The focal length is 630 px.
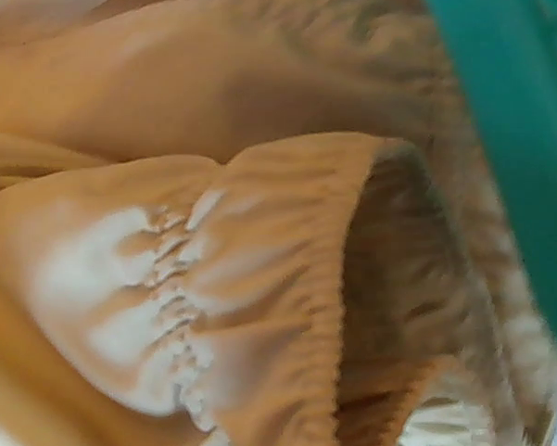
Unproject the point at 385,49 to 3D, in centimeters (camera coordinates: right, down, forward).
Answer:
(3.2, -5.1, 18.0)

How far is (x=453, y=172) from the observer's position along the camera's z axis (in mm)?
176

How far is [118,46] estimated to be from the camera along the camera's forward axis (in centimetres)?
21.8

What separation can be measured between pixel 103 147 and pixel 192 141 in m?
0.04

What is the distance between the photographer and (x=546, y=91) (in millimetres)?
78

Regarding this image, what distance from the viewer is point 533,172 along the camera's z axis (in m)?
0.08

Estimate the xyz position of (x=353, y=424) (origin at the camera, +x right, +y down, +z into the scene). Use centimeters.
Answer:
(1.1, 3.1, 9.2)

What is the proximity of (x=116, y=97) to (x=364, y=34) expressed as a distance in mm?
91

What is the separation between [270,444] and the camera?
83 mm

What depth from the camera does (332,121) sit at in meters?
0.19

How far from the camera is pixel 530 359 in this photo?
0.17 metres

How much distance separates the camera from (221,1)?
0.656 ft

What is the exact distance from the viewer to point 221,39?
197 millimetres

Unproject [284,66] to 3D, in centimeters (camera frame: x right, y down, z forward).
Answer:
(0.2, -4.8, 19.0)
